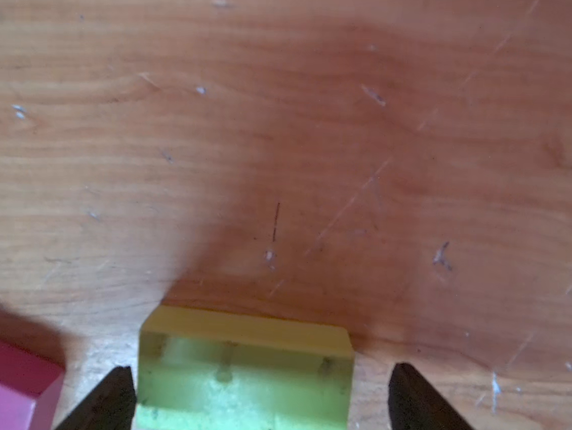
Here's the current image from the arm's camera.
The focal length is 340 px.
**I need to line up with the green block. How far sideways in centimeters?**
0.7 left

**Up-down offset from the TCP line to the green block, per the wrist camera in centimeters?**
0.6 up

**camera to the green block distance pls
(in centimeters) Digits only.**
9.0

